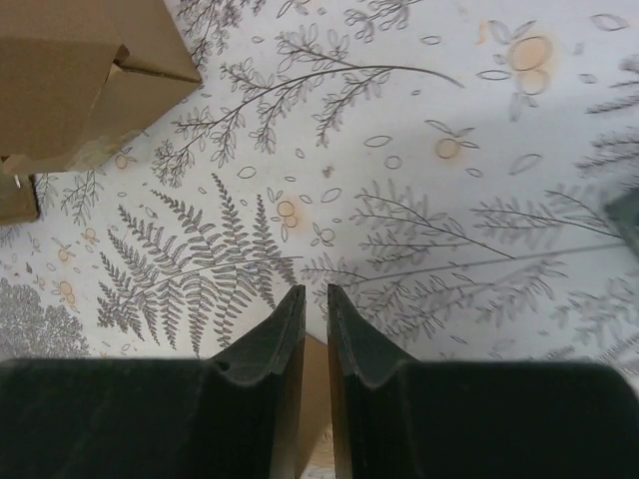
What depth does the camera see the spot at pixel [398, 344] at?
Roughly 18.5 cm from the viewpoint.

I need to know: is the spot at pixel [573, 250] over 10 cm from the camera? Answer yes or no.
yes

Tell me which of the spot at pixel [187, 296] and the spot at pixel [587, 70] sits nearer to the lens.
The spot at pixel [587, 70] is nearer.

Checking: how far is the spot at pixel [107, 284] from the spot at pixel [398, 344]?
Roughly 18.7 cm.

